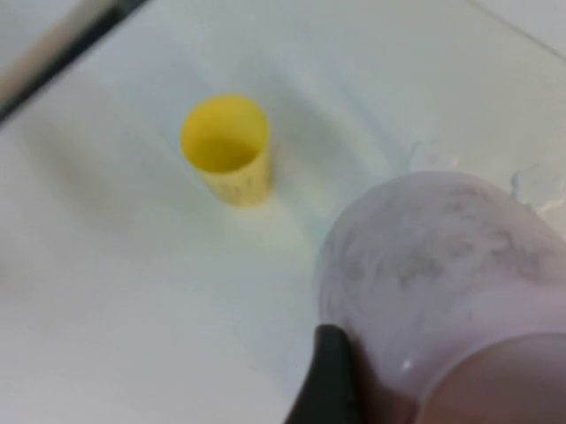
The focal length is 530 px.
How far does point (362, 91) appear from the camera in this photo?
0.56 meters

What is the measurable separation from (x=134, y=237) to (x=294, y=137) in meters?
0.19

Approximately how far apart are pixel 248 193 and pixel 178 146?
0.12 m

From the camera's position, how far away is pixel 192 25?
62.3cm

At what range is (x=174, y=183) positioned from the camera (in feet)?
1.79

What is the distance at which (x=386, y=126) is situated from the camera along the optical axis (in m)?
0.54

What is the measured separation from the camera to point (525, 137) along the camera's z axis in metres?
0.52

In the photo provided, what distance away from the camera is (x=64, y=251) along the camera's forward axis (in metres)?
0.53

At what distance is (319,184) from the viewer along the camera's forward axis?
1.730ft

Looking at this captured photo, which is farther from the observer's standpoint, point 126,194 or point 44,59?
point 44,59

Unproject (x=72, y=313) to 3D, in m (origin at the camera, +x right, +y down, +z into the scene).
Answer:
(-0.194, 0.083, 0.501)

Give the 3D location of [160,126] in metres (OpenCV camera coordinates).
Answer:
(-0.129, -0.104, 0.577)

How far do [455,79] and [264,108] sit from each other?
0.652 feet

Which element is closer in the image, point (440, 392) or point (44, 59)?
point (440, 392)

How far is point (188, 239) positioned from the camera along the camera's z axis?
0.52 meters

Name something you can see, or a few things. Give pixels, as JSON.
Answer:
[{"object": "cup", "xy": [442, 283]}]

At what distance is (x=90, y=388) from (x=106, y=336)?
0.150 feet

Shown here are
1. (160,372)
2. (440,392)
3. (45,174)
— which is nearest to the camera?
(440,392)
